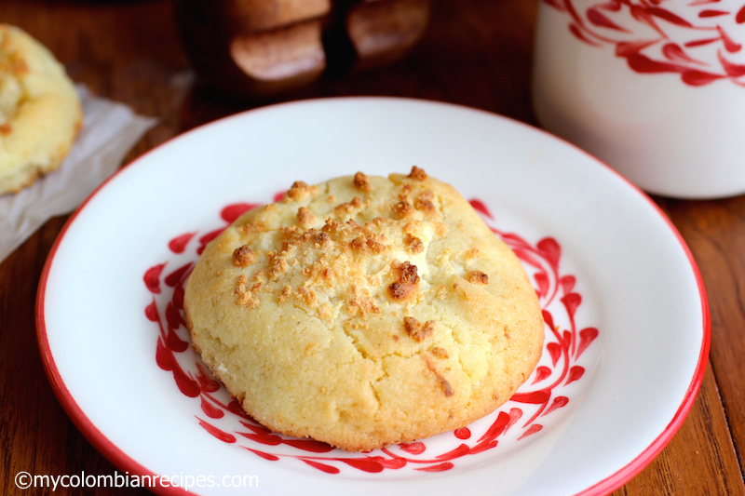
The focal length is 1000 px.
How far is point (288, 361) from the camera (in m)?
0.279
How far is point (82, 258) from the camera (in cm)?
31.7
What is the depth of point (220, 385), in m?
0.296
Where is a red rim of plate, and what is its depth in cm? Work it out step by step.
Location: (139, 469)
Edge pixels: (36, 329), (707, 329)
Size in the image = 707 - 36 = 671 px
True size ≈ 18.0 cm
Distance from the camera = focal length × true size / size in the image = 1000 × 18.0 / 671 = 26.8 cm
